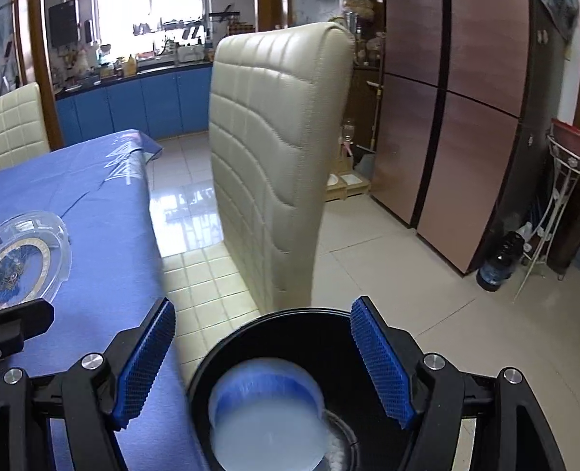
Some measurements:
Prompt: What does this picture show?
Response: It shows a gripper above a black bin in a home dining area, with a covered table, a padded chair and a kitchen in the background.

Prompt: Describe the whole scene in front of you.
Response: A black gripper with blue pads on its fingers is held over a round black bin with something whitish inside. To the left is a table with a cloth over it, next to a tall cream padded chair. Behind them are a tiled floor, a large multi-door fridge and a kitchen area with cabinets under a bright window.

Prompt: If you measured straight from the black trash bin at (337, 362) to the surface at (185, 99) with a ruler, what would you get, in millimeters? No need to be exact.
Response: 3107 millimetres

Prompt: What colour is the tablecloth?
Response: The tablecloth is blue.

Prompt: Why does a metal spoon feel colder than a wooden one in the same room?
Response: Metal conducts heat away from your hand faster than wood does.

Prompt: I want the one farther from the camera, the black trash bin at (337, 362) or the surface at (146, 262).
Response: the black trash bin at (337, 362)

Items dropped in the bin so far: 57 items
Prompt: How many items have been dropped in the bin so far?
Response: 57 items.

